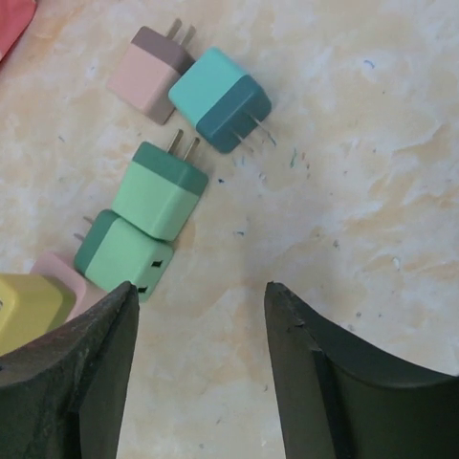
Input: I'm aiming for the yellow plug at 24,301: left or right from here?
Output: My answer: left.
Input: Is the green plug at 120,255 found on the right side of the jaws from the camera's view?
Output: nope
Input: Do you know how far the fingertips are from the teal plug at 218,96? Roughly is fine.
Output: Distance is 5 inches.
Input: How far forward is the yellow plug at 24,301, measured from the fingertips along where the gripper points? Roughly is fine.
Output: 1 inch.
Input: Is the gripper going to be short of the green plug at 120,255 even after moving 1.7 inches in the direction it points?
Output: yep
